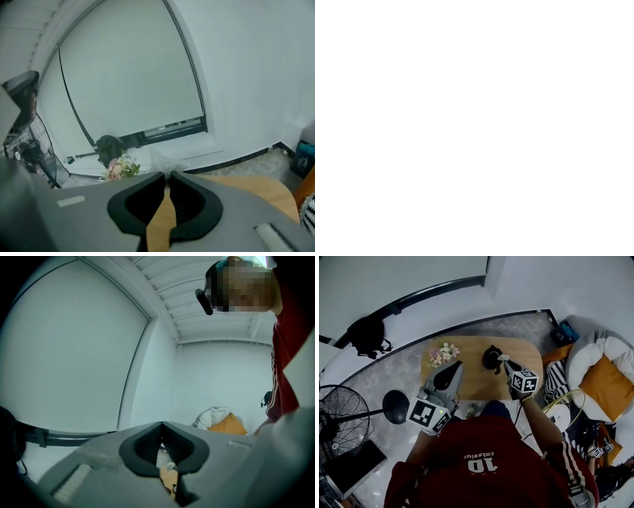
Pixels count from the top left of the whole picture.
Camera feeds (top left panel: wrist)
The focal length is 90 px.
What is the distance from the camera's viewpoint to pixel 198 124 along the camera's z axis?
113.1 cm

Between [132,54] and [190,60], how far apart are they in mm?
557

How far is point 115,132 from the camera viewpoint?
3.790 feet

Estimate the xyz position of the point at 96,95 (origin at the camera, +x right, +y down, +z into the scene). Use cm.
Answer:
(-75.6, -37.2, 100.4)

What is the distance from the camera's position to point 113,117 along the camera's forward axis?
1.071 m

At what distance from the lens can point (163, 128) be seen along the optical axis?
49.68 inches

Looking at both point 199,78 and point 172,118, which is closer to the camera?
point 199,78

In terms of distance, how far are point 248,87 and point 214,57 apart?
356mm

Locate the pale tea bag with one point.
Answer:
(162, 162)

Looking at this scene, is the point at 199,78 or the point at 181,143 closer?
the point at 199,78

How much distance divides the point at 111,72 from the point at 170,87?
0.655 m

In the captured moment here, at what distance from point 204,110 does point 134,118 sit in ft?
2.496

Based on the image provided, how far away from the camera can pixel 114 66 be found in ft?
2.712

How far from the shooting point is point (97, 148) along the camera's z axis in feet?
3.794

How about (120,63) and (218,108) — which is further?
(120,63)

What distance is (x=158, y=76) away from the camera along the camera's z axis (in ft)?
2.575

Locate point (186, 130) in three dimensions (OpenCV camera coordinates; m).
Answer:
(0.370, 0.058, 1.124)

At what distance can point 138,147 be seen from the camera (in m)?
1.252
